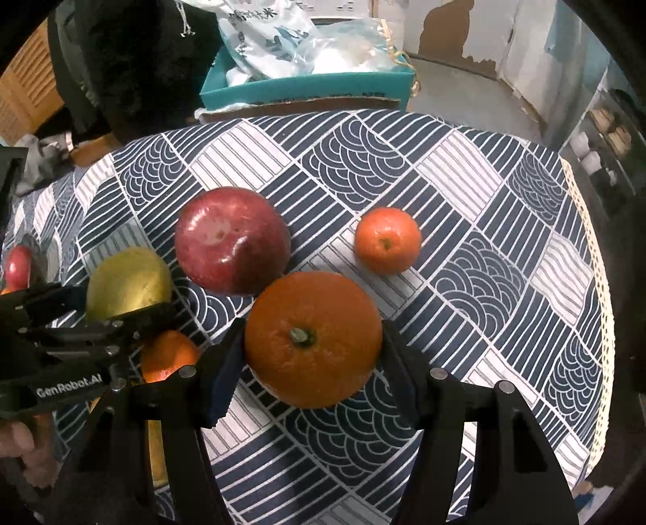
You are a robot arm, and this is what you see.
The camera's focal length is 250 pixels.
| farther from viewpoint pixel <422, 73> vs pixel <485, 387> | Pixel <422, 73>. |
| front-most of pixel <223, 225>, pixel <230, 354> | Pixel <230, 354>. |
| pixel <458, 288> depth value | 165 mm. |
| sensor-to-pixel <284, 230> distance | 147 mm. |
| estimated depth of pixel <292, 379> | 86 mm. |
